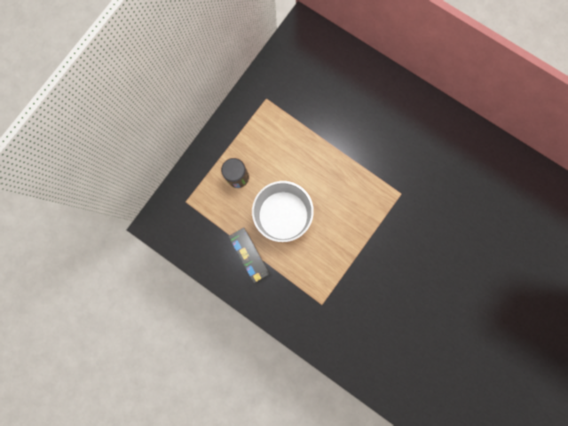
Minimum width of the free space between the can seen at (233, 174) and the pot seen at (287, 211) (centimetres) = 6.8 centimetres
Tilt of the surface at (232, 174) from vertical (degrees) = 90°
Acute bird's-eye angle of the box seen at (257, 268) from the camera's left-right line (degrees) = 61°
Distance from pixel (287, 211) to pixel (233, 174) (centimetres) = 21.5 centimetres
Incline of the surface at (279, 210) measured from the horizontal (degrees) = 0°
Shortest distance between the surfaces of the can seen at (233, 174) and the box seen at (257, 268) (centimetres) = 13.3 centimetres
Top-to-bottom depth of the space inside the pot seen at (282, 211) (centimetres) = 10.0 centimetres
